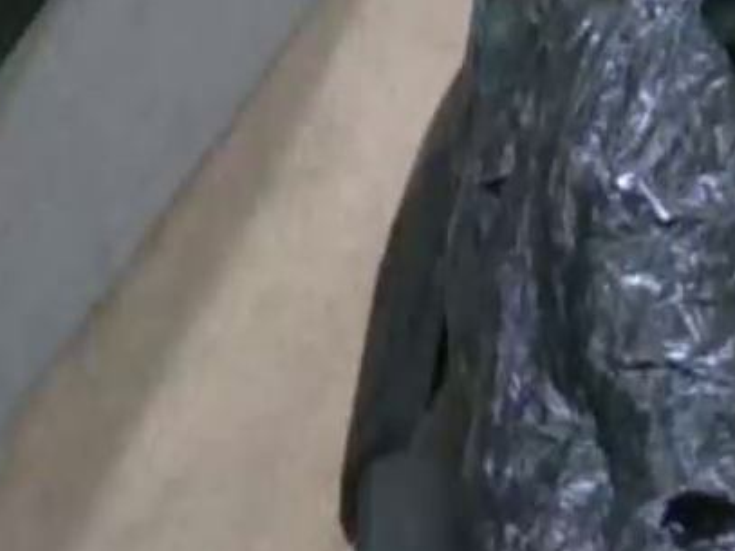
Say the depth of the spot at pixel (13, 8). (in cm)
approximately 47.7 cm

depth check: the spot at pixel (111, 522) vs the spot at pixel (208, 73), which is farther
the spot at pixel (208, 73)

Checking: how far is the spot at pixel (111, 522) from the spot at pixel (253, 87) (cm)?
approximately 28.8 cm

Tell me the distance between the camera and the spot at pixel (253, 87). (in cm)
approximately 71.4 cm

How far away does the spot at pixel (141, 517) sit from the point where this was shot (cm)?
approximately 54.7 cm

